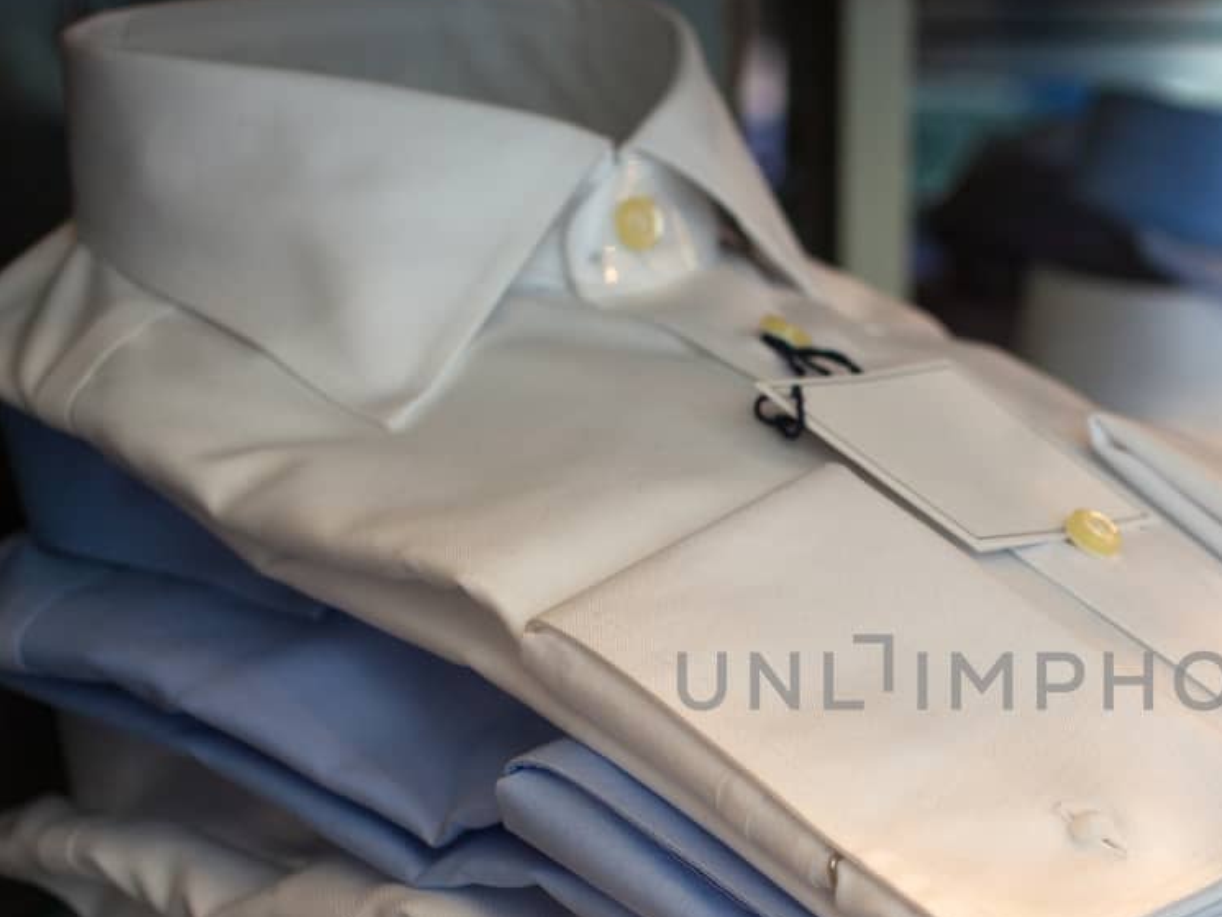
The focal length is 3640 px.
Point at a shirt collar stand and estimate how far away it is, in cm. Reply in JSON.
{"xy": [379, 158], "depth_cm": 77.3}
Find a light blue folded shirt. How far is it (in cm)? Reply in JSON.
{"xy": [658, 866], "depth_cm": 66.7}
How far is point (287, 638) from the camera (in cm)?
74.9
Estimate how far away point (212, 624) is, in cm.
75.4
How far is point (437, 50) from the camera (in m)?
0.885
